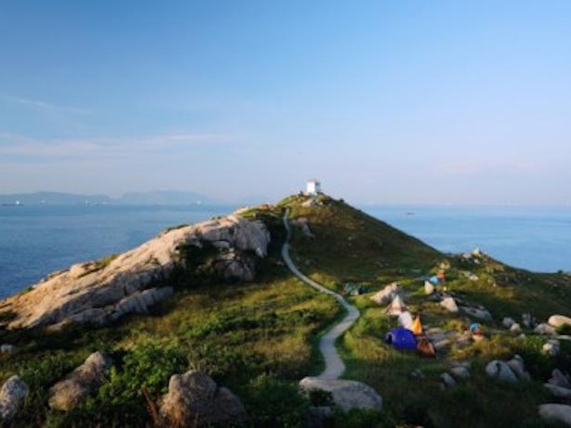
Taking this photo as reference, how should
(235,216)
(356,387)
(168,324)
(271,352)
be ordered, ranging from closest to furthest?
1. (356,387)
2. (271,352)
3. (168,324)
4. (235,216)

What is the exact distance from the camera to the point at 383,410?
15.1 metres

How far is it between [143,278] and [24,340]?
12.1 metres

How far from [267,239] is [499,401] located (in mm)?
43929

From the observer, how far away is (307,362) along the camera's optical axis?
21.5m

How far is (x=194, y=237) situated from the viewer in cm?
5284

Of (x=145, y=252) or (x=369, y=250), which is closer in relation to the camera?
(x=145, y=252)

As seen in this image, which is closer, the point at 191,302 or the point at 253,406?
the point at 253,406

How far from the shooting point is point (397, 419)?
1465 cm

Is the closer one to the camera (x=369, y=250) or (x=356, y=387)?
(x=356, y=387)

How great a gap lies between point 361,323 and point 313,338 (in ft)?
14.6

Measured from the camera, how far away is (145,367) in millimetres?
14362

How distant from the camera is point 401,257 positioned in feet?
209

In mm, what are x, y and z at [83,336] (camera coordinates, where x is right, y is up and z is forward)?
(-14995, -9120, 34195)

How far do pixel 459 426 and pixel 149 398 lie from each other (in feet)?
37.2

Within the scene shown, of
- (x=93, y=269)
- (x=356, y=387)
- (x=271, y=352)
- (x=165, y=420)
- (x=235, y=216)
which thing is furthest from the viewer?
(x=235, y=216)

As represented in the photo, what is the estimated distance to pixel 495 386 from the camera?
19869 mm

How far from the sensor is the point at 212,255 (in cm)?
5030

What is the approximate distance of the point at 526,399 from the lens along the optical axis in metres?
19.3

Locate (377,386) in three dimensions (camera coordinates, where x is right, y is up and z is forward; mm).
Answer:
(3773, -7038, 18136)

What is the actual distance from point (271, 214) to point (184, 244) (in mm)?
27224

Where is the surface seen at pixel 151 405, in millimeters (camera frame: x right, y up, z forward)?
(-3472, -4993, 11873)

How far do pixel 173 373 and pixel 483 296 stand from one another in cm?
3667
